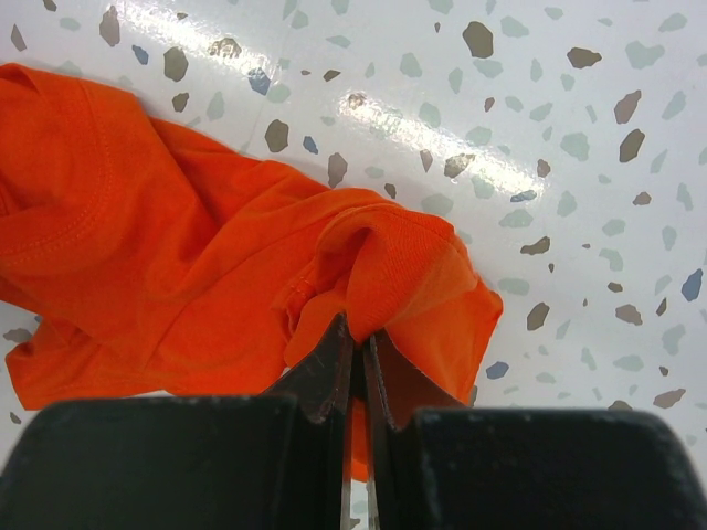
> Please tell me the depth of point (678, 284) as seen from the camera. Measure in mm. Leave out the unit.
283
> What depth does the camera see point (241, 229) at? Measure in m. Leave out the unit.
0.221
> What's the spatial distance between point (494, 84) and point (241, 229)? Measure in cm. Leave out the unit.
16.8
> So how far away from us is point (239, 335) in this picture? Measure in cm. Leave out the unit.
24.7
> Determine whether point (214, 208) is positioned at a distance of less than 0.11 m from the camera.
No.
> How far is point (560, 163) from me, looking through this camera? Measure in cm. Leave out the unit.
26.5
